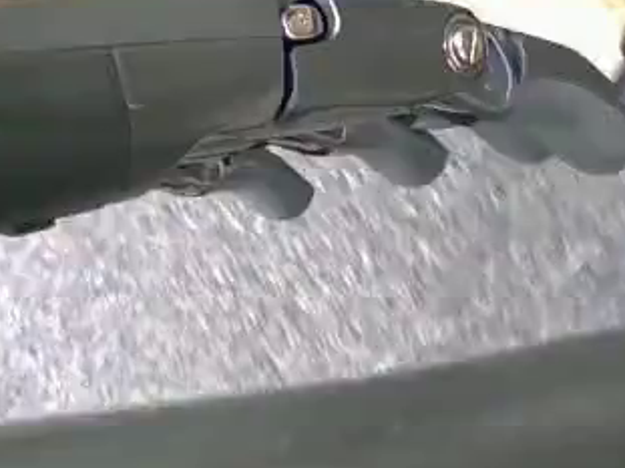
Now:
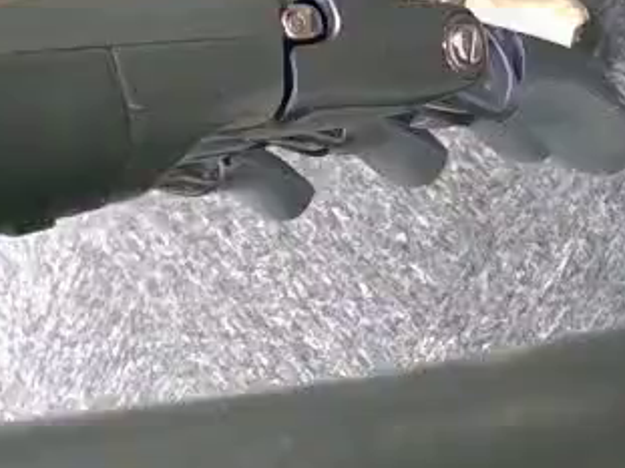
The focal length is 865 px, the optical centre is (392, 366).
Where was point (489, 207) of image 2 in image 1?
[507, 195]
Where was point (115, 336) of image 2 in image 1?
[101, 268]
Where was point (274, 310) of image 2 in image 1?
[270, 266]
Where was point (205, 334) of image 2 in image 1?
[196, 280]
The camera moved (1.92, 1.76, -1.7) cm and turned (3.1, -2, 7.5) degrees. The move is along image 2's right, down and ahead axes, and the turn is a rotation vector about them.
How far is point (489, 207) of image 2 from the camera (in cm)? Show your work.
Match in image 1: (507, 195)
Lens distortion: small
Corrected for the turn = (507, 195) rotated by (-3.1, 2, -7.5) degrees = (516, 227)
Shift in x = 516 - 489 = 27 px
Pixels from centre = 516 - 392 = 124 px
Depth = (focal length * move right - pixels from centre * move ahead) / shift = (865 * 1.92 - 124 * (-1.7)) / 27 = (1660.8 - (-210.8)) / 27 = 1871.6 / 27 = 69.3 cm
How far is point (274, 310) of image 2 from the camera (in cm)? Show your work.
Match in image 1: (270, 266)
Lens distortion: small
Corrected for the turn = (270, 266) rotated by (-3.1, 2, -7.5) degrees = (292, 328)
Shift in x = 292 - 274 = 18 px
Pixels from centre = 292 - 392 = -100 px
Depth = (focal length * move right - pixels from centre * move ahead) / shift = (865 * 1.92 - (-100) * (-1.7)) / 18 = (1660.8 - 170) / 18 = 1490.8 / 18 = 82.8 cm
